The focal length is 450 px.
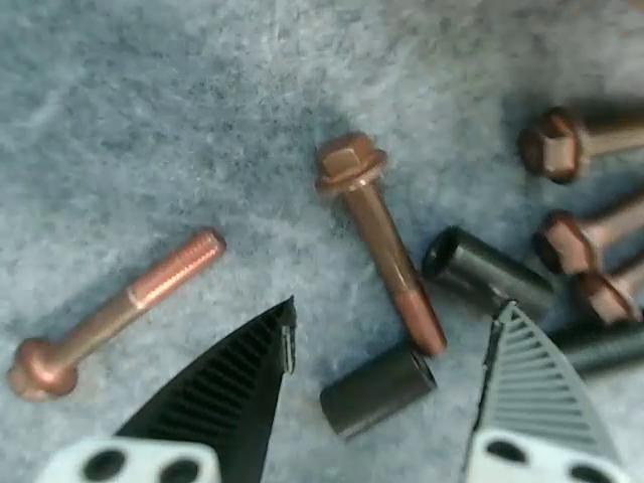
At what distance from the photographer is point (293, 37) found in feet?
0.411

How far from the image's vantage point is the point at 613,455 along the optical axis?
0.244 ft

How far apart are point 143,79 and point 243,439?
9.9 centimetres

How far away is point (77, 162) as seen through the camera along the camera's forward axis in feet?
0.437

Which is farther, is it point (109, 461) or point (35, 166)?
point (35, 166)

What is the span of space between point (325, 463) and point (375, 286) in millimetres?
73

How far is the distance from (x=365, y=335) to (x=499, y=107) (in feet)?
0.272

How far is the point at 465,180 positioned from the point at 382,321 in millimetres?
53

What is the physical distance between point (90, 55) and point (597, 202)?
155 millimetres

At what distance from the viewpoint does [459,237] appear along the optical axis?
0.435ft

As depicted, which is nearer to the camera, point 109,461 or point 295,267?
point 109,461

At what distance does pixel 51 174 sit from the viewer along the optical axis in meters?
0.134

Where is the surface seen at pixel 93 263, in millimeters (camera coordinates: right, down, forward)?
(-71, 7, 143)

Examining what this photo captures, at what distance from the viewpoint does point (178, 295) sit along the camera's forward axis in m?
0.147

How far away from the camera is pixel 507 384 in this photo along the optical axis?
89mm

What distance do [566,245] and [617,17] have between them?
0.065m

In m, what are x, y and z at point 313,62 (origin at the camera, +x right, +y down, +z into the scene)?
(-0.002, -0.050, 0.127)

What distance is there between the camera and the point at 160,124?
0.429 ft

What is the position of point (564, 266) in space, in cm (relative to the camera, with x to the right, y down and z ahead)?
(7.3, 0.7, 13.7)

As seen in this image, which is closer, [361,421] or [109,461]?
[109,461]

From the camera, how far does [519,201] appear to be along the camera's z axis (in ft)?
0.465
